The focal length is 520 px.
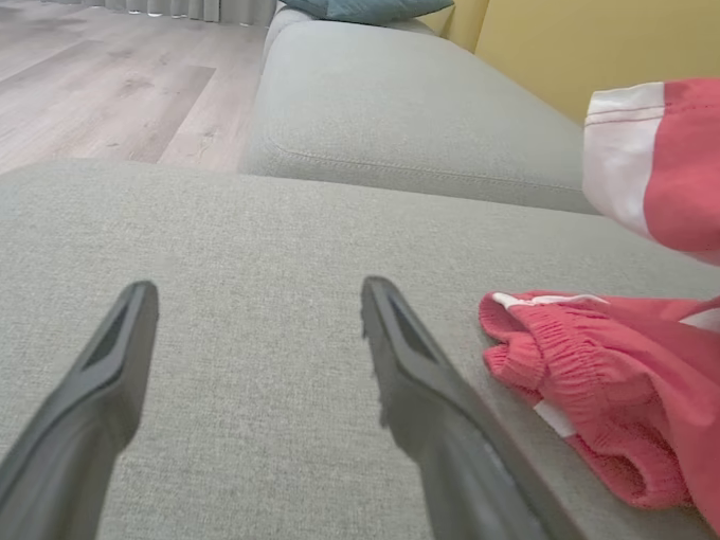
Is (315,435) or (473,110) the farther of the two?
(473,110)

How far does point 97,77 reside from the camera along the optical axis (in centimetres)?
187.1

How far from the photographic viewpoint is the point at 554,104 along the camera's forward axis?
1.134 m

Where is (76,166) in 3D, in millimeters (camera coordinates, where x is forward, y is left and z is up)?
(453, 270, 99)

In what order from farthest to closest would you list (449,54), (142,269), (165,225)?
(449,54), (165,225), (142,269)

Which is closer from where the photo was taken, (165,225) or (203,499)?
(203,499)

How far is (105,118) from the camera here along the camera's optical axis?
1530mm

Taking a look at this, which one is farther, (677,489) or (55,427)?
(677,489)

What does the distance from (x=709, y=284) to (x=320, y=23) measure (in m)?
1.311

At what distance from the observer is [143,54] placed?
7.598 ft

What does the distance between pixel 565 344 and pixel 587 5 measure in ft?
3.402

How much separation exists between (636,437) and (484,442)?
19.9cm

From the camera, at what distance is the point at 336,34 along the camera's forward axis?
4.202ft

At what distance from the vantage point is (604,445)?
0.808 feet

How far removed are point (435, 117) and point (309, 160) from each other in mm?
215

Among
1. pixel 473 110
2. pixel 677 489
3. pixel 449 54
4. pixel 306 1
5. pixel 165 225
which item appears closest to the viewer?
pixel 677 489

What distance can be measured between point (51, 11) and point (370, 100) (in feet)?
10.753

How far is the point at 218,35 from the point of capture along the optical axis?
3.009 m

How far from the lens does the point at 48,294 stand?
0.277m

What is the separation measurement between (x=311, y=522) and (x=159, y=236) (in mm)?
224

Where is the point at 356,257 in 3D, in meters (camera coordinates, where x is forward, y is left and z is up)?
(0.367, 0.003, 0.009)

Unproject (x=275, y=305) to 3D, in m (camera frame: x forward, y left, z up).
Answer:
(0.307, 0.050, -0.021)

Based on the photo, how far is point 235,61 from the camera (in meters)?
2.442
